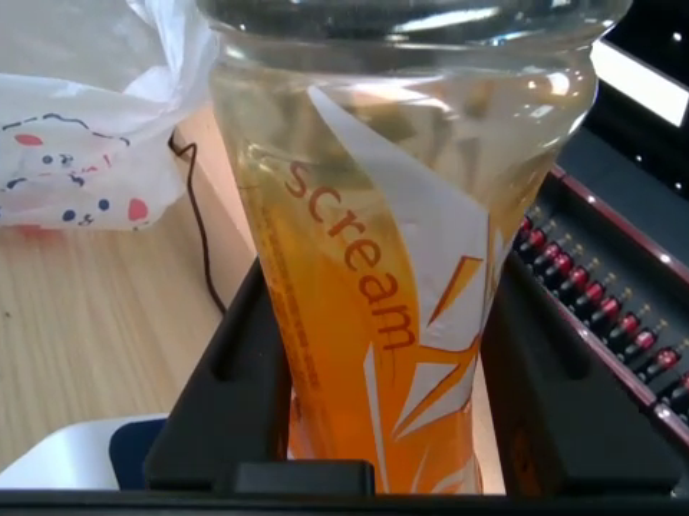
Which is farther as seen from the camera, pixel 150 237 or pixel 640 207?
pixel 640 207

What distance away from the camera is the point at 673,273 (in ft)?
5.672

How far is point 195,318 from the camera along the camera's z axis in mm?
366

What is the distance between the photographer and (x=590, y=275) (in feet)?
5.965

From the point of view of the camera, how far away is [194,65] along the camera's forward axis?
10.69 inches

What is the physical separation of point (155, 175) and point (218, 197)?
0.316m

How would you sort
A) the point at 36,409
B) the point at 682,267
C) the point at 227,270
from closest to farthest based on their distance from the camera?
the point at 36,409, the point at 227,270, the point at 682,267

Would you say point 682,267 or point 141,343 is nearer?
point 141,343

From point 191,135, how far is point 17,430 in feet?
1.862

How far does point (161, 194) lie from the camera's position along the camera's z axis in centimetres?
34.2

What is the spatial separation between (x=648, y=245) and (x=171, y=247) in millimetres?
1897

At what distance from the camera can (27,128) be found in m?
0.225

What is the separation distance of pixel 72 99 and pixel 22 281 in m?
0.103

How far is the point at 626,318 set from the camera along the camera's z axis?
1.714m

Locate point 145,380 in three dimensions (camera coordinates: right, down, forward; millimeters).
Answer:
(-115, 71, 271)

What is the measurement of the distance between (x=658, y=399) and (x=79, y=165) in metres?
1.892

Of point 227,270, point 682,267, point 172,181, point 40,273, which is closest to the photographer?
point 40,273

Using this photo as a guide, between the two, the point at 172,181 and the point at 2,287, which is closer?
the point at 2,287

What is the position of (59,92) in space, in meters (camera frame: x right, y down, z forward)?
(-0.134, -0.078, 0.220)

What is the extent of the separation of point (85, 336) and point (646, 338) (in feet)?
6.202

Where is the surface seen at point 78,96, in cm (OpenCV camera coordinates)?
(-12.7, -7.7, 22.3)

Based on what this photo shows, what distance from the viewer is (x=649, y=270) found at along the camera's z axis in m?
1.781

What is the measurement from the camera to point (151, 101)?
24.2 centimetres
